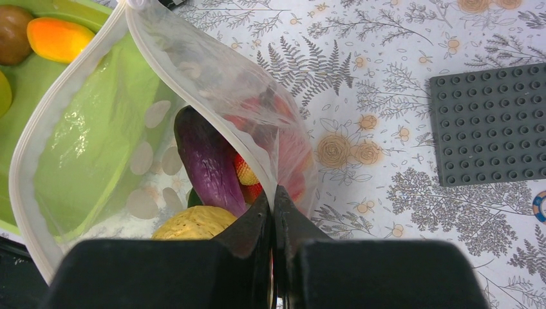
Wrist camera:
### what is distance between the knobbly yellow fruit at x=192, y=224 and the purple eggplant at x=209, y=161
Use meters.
0.074 meters

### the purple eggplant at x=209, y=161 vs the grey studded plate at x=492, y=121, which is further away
The grey studded plate

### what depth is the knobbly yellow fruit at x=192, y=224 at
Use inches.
7.4 inches

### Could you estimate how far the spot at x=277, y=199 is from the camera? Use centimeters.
12.1 centimeters

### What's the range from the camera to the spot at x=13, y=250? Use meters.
0.390 meters

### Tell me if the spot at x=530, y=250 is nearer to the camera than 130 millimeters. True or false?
False

